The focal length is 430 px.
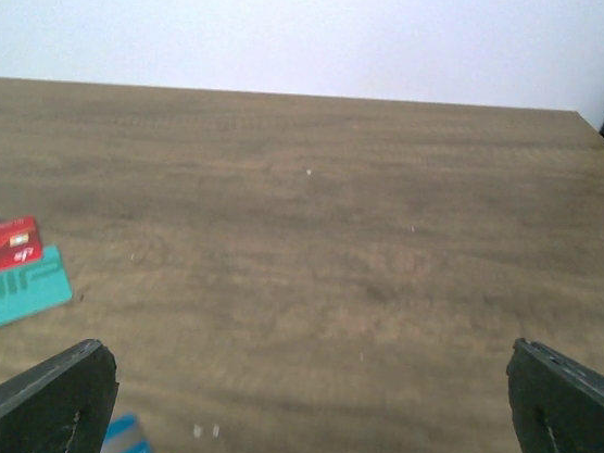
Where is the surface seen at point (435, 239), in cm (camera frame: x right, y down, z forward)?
(9.6, 0.9, 30.6)

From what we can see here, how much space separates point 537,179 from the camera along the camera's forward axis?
37.4 centimetres

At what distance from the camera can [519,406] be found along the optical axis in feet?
0.295

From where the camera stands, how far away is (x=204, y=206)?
326mm

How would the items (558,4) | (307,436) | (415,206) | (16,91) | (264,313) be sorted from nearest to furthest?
1. (307,436)
2. (264,313)
3. (415,206)
4. (558,4)
5. (16,91)

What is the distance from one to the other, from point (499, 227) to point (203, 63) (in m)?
0.364

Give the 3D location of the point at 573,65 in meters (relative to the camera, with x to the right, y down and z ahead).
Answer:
(0.300, -0.178, 0.457)

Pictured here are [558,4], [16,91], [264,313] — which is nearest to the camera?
[264,313]

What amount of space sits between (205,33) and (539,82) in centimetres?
38.0

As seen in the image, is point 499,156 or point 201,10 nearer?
point 499,156

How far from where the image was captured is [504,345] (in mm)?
238

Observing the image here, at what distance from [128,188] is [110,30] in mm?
241

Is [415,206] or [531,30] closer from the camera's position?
[415,206]

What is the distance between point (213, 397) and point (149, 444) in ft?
0.111

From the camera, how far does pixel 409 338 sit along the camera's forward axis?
240 millimetres

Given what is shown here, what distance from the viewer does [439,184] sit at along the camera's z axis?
36.2 centimetres

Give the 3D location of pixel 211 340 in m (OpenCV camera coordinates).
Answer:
(-0.050, 0.063, 0.234)

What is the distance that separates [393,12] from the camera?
1.433ft

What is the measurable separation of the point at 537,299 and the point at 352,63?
323 millimetres

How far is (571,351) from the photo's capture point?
237mm

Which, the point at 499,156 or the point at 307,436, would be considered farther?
the point at 499,156

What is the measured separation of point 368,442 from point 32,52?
1.798 ft

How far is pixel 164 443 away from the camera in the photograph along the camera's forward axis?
0.191 m
